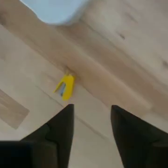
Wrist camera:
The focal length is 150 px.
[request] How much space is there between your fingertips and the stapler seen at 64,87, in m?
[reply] ~0.120 m
